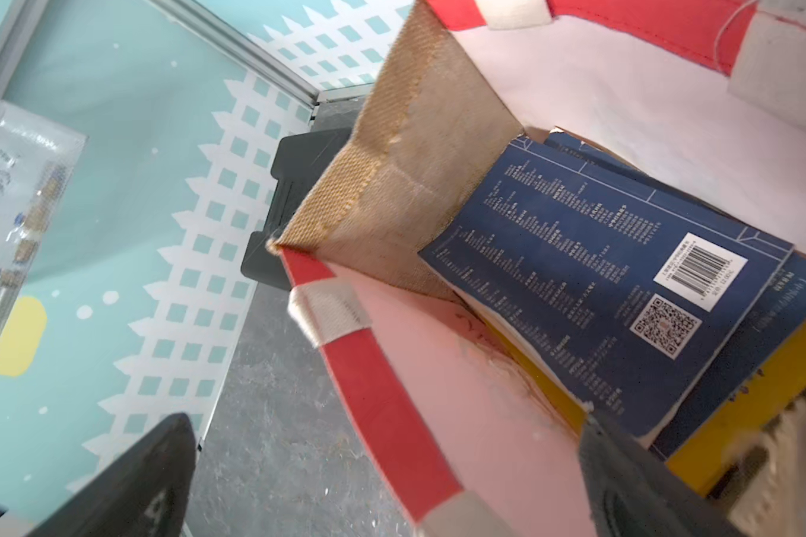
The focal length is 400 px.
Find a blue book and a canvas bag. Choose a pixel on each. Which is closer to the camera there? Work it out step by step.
Blue book: at (621, 277), depth ≈ 24.5 cm
Canvas bag: at (606, 52), depth ≈ 20.2 cm
Compare the depths: 20.2 < 24.5
Answer: canvas bag
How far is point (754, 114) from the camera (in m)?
0.152
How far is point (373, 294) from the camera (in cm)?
26.8
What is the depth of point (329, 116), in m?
0.752
